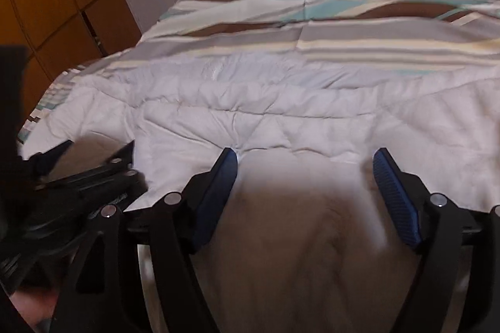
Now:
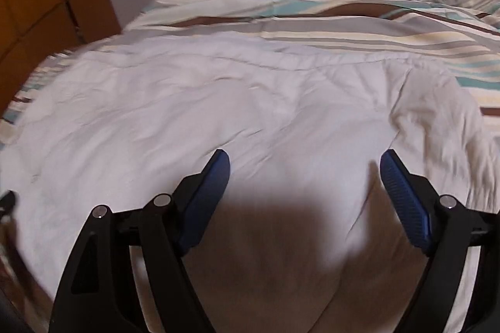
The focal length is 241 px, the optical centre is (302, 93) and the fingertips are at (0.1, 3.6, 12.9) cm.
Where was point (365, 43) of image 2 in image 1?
[426, 53]
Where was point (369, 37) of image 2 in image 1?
[428, 45]
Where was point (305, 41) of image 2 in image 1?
[353, 53]
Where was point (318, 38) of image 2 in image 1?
[369, 48]
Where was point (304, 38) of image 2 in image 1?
[350, 49]
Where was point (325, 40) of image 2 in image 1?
[378, 51]
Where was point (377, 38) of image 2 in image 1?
[438, 46]
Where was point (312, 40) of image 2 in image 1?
[362, 52]
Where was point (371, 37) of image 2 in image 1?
[431, 45]
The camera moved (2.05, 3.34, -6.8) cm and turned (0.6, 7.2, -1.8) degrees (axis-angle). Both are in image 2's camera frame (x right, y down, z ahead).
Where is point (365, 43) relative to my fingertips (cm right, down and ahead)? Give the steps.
Same point in image 1: (426, 53)
Lens distortion: too large to triangulate
Depth by eye ≈ 33.5 cm
Right of the camera ≈ 9.0 cm
Down from the camera ≈ -7.3 cm
Offset = (right, down, depth) - fingertips = (9.0, -7.3, 33.5) - (0.1, 3.6, 12.9) = (8.9, -10.9, 20.6) cm
Would the fingertips close on that exact spot? no
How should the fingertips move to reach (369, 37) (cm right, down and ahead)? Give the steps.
Same point in image 1: (428, 45)
Lens distortion: too large to triangulate
Depth by eye ≈ 34.3 cm
Right of the camera ≈ 9.9 cm
Down from the camera ≈ -8.4 cm
Offset = (right, down, depth) - fingertips = (9.9, -8.4, 34.3) - (0.1, 3.6, 12.9) = (9.8, -12.0, 21.4) cm
Would the fingertips close on that exact spot? no
